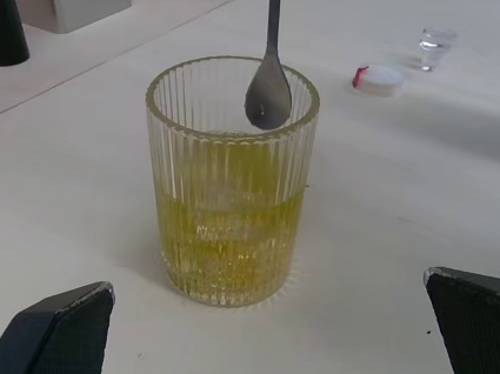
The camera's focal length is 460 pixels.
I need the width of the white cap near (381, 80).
To fit around the white cap near (381, 80), the fingers should spread 1.6 in.

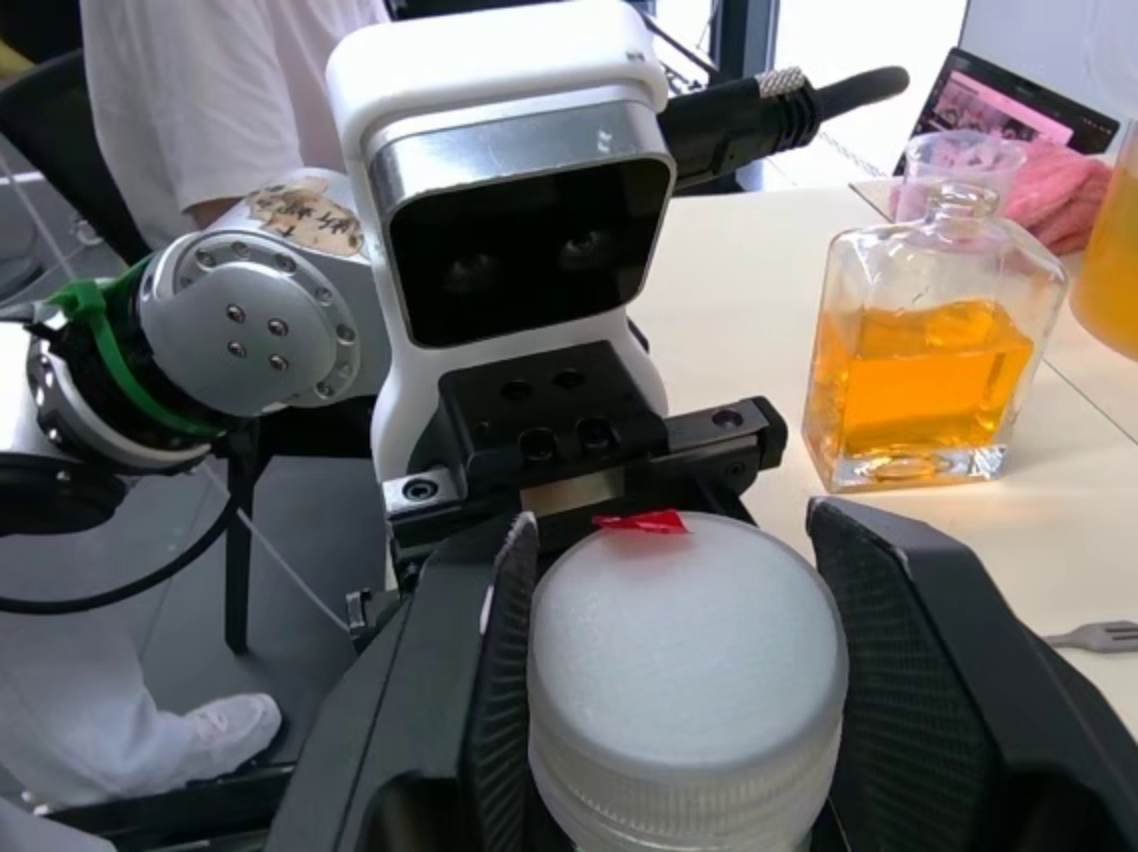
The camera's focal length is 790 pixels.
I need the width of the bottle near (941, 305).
To fit around the bottle near (941, 305), the fingers should spread 4.2 in.

